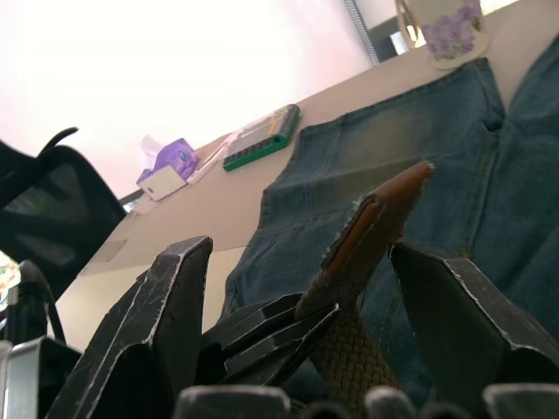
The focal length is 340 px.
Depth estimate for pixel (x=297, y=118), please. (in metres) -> 0.623
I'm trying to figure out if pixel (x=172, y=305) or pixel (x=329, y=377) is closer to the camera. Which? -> pixel (x=172, y=305)
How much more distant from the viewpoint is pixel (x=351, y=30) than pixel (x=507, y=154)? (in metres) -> 0.485
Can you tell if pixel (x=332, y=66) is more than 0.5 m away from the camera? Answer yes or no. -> yes
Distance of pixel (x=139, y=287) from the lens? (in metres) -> 0.071
